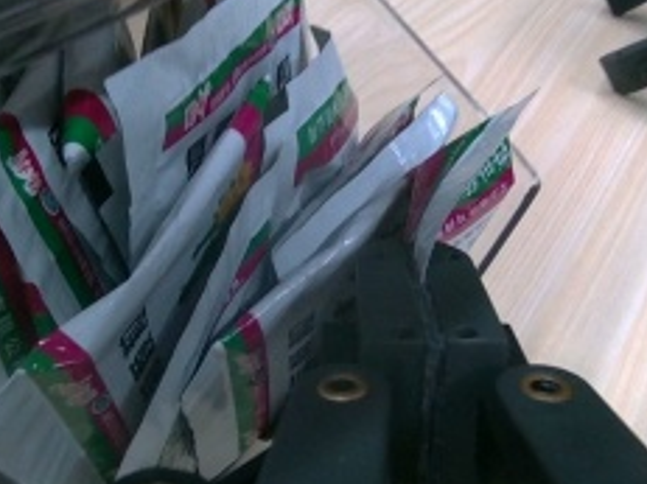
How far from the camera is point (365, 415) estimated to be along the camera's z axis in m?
0.067

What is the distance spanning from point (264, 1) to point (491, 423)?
0.089 m

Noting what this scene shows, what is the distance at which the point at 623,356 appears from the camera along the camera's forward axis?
0.700 feet

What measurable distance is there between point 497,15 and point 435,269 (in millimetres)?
315

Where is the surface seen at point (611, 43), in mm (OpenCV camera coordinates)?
(175, -121, 361)

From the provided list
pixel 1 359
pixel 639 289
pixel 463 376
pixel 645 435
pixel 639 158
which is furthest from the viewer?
pixel 639 158

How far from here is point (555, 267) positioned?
240mm

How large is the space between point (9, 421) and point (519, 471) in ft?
0.212

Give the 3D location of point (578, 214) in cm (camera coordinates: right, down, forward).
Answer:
(11.2, -1.2, 26.1)

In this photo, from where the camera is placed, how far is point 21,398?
8.2cm

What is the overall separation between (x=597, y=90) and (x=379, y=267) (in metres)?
0.276

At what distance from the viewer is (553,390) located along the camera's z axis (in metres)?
0.071

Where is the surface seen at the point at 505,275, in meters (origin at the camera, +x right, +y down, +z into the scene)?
(0.072, 0.013, 0.235)

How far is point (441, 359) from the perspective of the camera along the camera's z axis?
0.081m

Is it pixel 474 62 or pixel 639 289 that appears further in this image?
pixel 474 62

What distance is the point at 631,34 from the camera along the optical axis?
0.370 m

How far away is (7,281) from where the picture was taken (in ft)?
0.402

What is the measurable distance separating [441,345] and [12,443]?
0.059 meters

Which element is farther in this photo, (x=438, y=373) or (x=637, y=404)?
(x=637, y=404)

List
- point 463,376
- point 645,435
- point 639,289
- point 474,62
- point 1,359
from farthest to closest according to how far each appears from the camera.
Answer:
point 474,62 → point 639,289 → point 645,435 → point 1,359 → point 463,376

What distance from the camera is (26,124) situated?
0.328 ft

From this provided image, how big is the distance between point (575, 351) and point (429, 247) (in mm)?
127

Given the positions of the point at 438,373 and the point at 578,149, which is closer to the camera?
the point at 438,373
